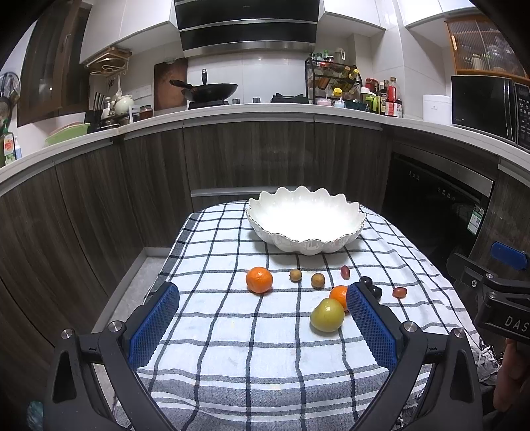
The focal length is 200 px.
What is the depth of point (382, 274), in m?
0.342
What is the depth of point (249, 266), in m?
0.390
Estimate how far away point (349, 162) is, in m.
0.870
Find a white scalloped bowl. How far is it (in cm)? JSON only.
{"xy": [306, 222], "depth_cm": 53.6}
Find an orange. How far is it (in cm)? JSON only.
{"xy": [258, 277], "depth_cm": 31.4}
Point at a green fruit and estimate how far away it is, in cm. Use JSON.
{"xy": [328, 316], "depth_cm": 23.3}
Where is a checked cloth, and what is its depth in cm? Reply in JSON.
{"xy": [238, 359], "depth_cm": 21.9}
